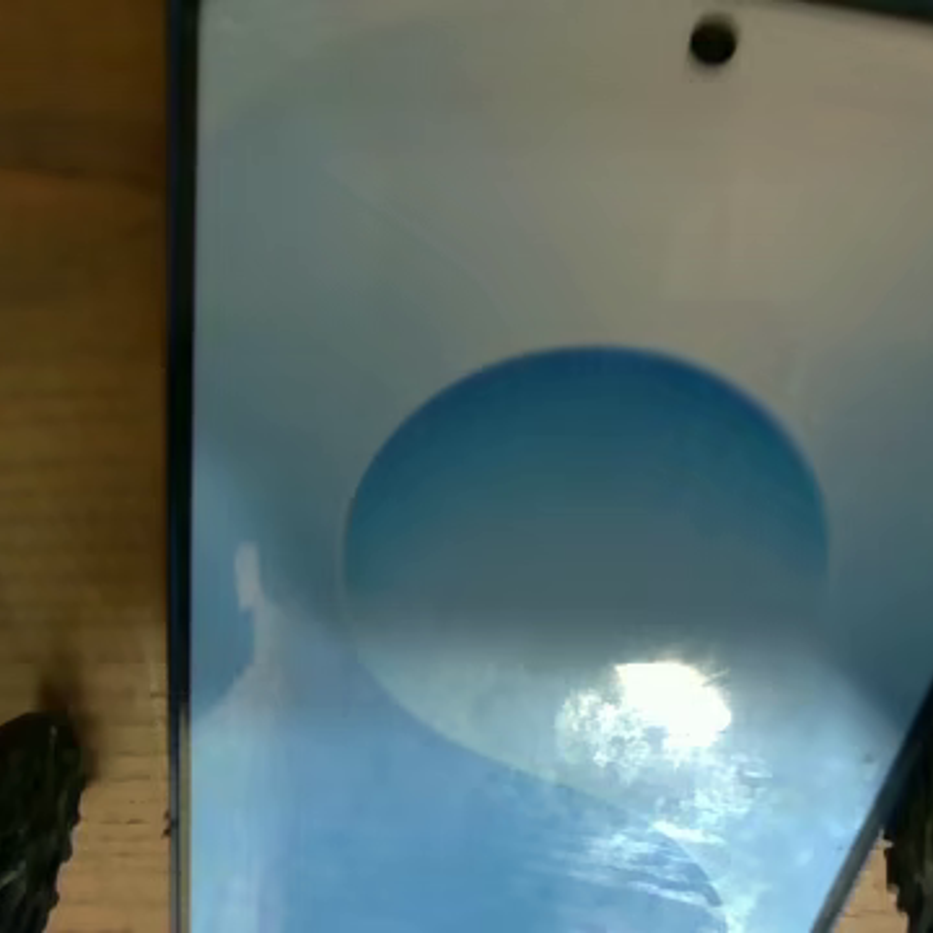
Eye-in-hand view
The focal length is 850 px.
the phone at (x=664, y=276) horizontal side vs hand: right
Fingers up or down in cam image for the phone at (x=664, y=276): up
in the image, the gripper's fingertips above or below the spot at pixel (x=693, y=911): above
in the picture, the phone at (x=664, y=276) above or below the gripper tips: above
